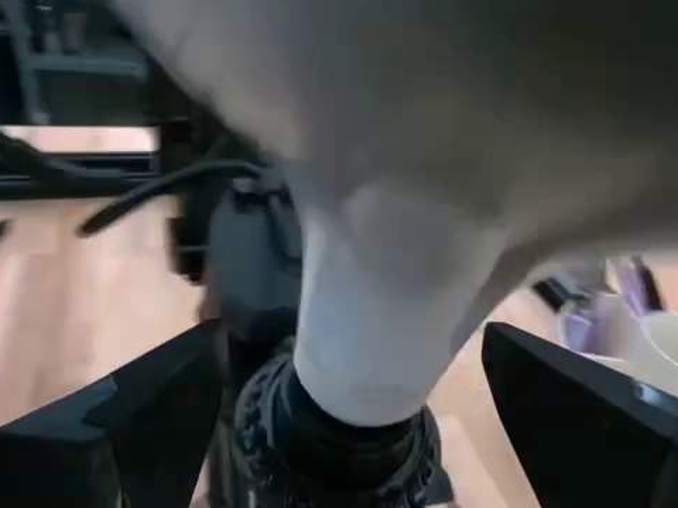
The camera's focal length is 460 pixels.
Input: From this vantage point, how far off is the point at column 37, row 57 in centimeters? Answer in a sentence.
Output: Relative to the camera, the point at column 37, row 57 sits at a depth of 200.5 cm.
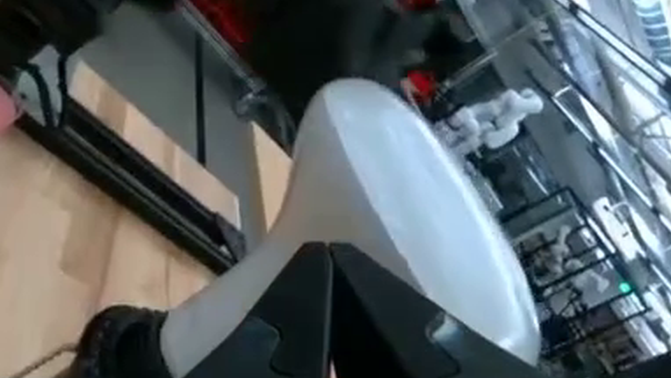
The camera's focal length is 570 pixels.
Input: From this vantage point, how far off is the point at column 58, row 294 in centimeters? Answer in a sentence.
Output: Relative to the camera, the point at column 58, row 294 sits at a depth of 43.4 cm.
